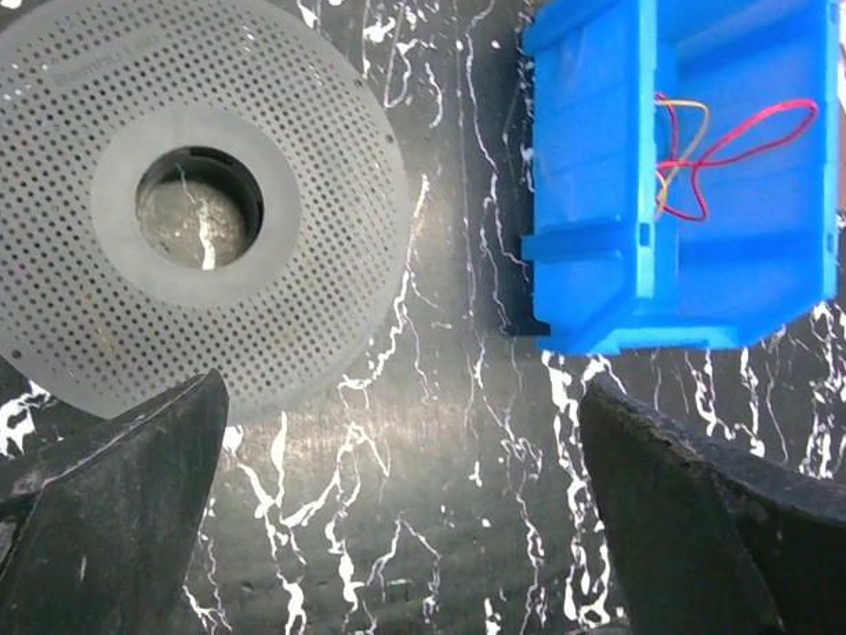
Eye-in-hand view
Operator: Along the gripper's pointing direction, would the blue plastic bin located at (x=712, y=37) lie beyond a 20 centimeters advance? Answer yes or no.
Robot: Yes
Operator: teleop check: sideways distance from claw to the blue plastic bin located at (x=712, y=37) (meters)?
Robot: Right 0.22 meters
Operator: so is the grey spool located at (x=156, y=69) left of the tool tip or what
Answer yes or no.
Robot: Yes
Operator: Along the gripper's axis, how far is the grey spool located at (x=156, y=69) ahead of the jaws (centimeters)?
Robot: ~16 centimeters
